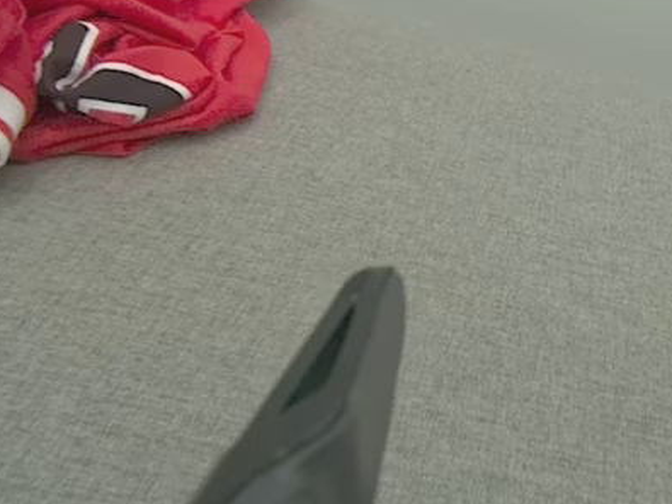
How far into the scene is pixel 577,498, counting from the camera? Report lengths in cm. Maybe 19.7 cm.
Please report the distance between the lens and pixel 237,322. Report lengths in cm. I'd say 24.1 cm.
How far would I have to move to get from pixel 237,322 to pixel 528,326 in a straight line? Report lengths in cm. I'd say 8.0 cm.
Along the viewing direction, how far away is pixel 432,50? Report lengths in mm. 404 mm or so.
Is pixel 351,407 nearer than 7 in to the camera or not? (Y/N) Y
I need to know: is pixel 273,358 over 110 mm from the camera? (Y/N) Y
